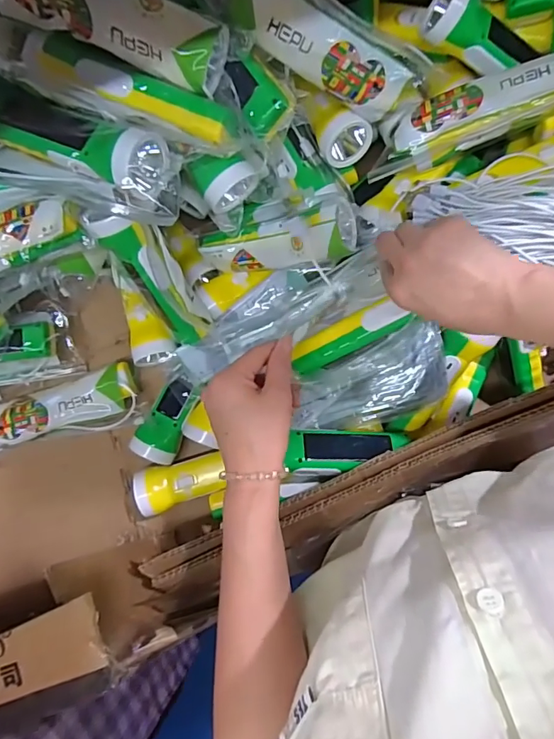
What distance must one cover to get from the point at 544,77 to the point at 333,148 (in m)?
0.19

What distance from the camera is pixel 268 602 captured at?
1.063ft

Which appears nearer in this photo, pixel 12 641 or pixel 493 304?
pixel 493 304

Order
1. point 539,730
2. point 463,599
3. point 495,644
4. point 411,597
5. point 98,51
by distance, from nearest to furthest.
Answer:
point 539,730, point 495,644, point 463,599, point 411,597, point 98,51

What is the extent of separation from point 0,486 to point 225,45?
0.60 meters

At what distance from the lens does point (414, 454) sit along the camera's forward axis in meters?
0.41

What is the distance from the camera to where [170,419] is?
1.717 ft

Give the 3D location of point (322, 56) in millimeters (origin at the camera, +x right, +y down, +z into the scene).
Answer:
(39, -264, 371)

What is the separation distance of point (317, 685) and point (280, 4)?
0.45 meters

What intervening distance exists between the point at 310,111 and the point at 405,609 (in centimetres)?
44.1

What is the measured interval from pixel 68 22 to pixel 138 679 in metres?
0.68

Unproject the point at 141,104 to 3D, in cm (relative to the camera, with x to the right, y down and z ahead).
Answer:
(-10.5, -20.7, 35.2)

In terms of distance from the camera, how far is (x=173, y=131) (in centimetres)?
34.9

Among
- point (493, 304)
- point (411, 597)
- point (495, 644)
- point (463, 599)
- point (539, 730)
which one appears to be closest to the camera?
point (539, 730)

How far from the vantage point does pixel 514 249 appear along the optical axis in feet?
1.26

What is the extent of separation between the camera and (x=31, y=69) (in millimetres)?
352

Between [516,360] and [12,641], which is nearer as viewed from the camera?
[12,641]

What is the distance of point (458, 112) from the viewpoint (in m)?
0.39

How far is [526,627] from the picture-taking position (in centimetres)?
19.3

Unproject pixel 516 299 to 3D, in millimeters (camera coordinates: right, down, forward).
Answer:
(156, -46, 286)

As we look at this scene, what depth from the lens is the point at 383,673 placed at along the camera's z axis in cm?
21.2

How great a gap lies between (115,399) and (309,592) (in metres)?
0.30

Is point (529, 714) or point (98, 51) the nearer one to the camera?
point (529, 714)
